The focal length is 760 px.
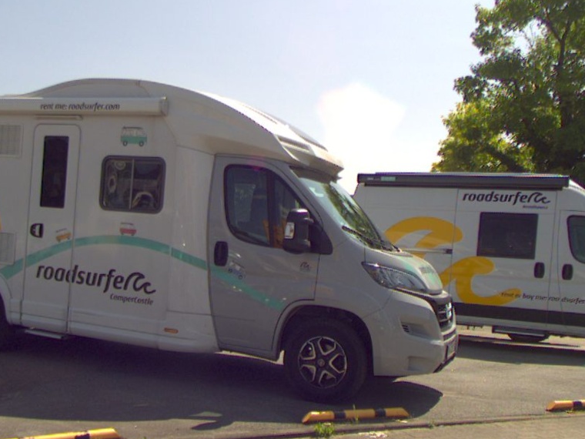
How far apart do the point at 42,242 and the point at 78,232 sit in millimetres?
453

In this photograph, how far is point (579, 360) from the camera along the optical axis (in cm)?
1069

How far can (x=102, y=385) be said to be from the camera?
6.52 metres

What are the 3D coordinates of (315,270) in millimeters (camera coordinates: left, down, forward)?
(-190, 435, 6763)

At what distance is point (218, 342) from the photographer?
705 cm

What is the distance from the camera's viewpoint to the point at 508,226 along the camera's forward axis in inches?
476

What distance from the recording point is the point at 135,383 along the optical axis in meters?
6.78

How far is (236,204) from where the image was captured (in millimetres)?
7201

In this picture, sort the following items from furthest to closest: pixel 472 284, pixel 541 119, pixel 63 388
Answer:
1. pixel 541 119
2. pixel 472 284
3. pixel 63 388

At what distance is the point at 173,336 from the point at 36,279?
1.69 m

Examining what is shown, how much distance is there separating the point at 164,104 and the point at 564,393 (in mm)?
4721

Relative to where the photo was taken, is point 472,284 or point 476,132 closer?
point 472,284

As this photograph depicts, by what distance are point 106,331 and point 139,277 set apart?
2.02ft

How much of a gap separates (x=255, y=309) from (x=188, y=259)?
2.52ft

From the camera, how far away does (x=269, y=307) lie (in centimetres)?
687

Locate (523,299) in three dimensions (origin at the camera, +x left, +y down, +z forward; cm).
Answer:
(-338, 116, 1182)

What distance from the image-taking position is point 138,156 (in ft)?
23.7

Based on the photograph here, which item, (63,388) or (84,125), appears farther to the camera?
(84,125)

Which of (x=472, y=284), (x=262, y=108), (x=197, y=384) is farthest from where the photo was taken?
(x=472, y=284)

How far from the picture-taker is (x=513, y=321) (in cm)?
1190

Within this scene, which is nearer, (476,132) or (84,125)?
(84,125)

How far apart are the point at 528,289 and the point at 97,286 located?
701 centimetres

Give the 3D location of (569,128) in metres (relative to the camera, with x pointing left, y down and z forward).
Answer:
(-10.92, -3.46, 32.55)
